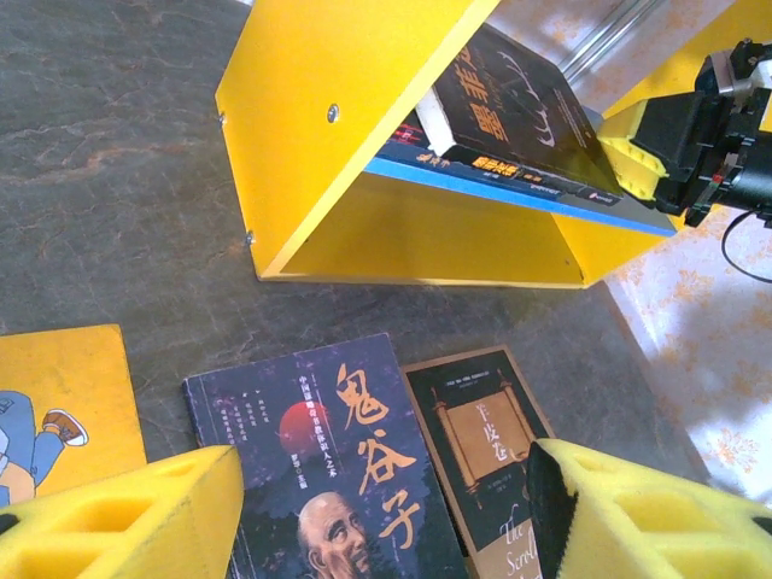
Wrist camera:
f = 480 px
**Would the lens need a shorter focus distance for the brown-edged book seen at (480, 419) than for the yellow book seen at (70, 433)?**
No.

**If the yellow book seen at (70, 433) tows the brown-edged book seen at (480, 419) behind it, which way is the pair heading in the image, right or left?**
Left.

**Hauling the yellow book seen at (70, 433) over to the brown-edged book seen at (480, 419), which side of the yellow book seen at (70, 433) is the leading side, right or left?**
Right.

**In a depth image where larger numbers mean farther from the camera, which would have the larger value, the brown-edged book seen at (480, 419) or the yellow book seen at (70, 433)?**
The brown-edged book.

